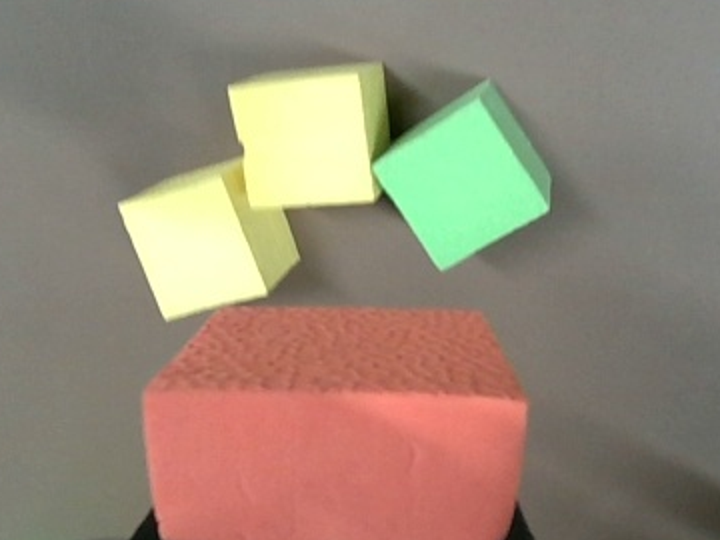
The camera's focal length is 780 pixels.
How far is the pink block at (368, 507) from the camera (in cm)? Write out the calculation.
Real size ≈ 5.7 cm
Endpoints: (155, 507), (513, 507)
Size in the image = 513 − 155 = 358 px
Depth = focal length × real size ÷ size in the image = 780 × 5.7 ÷ 358 = 12.4 cm
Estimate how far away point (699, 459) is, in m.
0.439
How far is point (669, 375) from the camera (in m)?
0.427
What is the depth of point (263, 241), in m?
0.400
